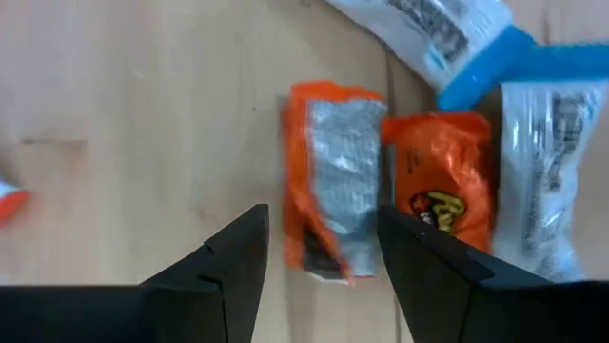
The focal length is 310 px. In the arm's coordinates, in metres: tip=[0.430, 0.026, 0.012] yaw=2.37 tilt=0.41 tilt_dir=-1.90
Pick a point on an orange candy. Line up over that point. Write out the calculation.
Orange candy: pixel (328, 180)
Where the gripper would land: (333, 222)
Gap right in the picture ≈ -0.001 m
Gap up in the picture ≈ 0.016 m
Picture right, in the arm's axes = (cos(yaw), sin(yaw)) = (cos(2.37), sin(2.37)) = (-0.717, 0.697)
Picture up, in the arm's axes = (-sin(yaw), cos(yaw)) = (-0.697, -0.717)
Move = gap right × picture right + gap up × picture up = -0.001 × (-0.717, 0.697) + 0.016 × (-0.697, -0.717) = (-0.010, -0.012) m
Goal = tip + move = (0.430, 0.026) + (-0.010, -0.012) = (0.420, 0.014) m
Length of the move = √((-0.010)² + (-0.012)²) = 0.016 m
Lined up to begin with (within 0.02 m)? 0.016 < 0.02, so yes
